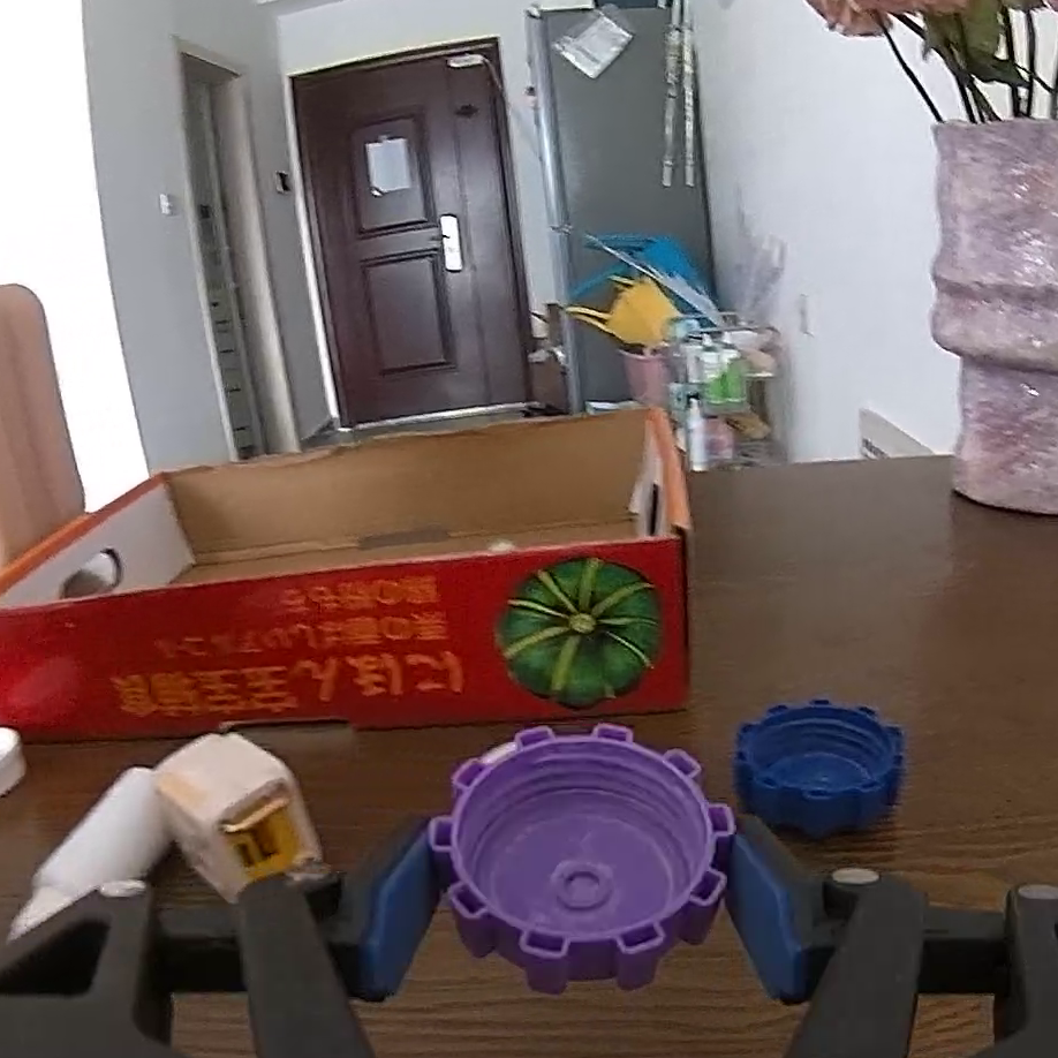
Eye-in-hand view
Operator: On a mirror-reversed display of this view, which side of the blue cap at column 820, row 766 would the purple vase at column 1030, row 272 show up on, right or left?
A) right
B) left
Robot: B)
Operator: Poking the purple vase at column 1030, row 272 so it drifts away from the blue cap at column 820, row 766: right or left side, as the camera sees it?
A) left
B) right
Robot: A)
Operator: Which one would leave more free room on a small plate if set down on it, the purple vase at column 1030, row 272 or the blue cap at column 820, row 766?
A) the blue cap
B) the purple vase
Robot: A)
Operator: If someone assumed the blue cap at column 820, row 766 was exactly as large as the purple vase at column 1030, row 272, would they underestimate or overestimate the size of the blue cap at column 820, row 766?
A) overestimate
B) underestimate
Robot: A)
